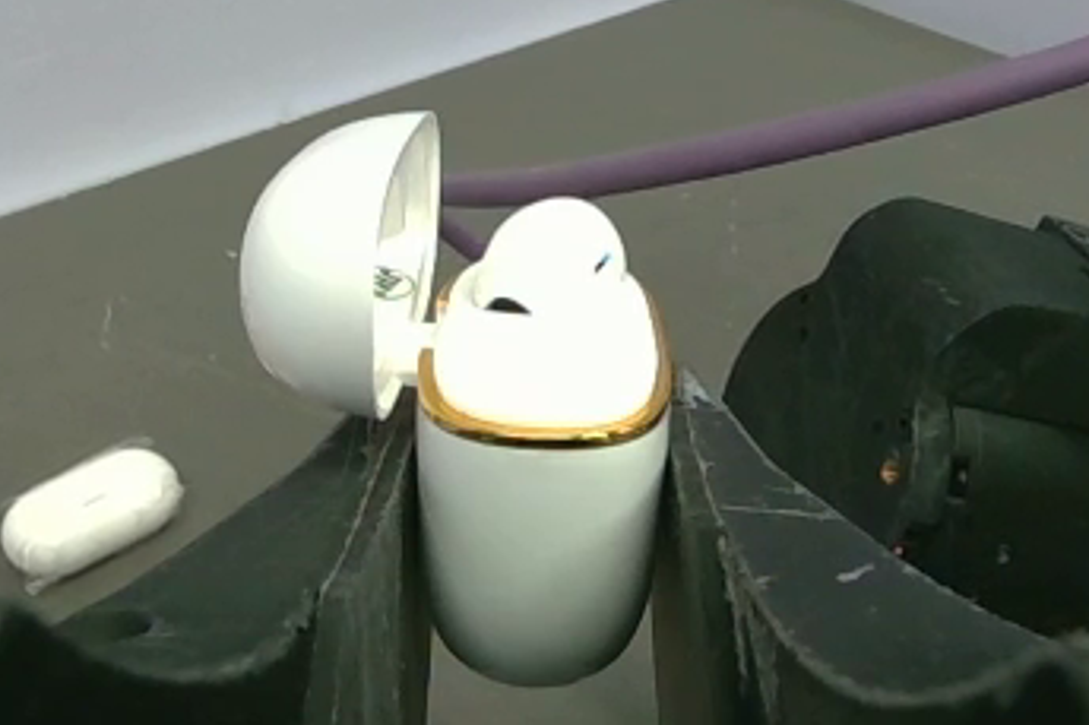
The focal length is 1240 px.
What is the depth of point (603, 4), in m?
0.976
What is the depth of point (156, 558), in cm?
47.0
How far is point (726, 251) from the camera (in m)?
0.657
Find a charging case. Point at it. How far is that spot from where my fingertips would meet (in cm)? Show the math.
Where the fingertips would meet: at (543, 393), depth ≈ 14.9 cm
Charging case: at (536, 406), depth ≈ 10.6 cm
Ahead = object depth - fingertip depth = 10.6 - 14.9 = -4.3 cm
Right of the fingertips ≈ -0.1 cm
Down from the fingertips ≈ -0.4 cm
Distance = √(ahead² + right² + down²) = √((-4.3)² + (-0.1)² + (-0.4)²) = 4.3 cm
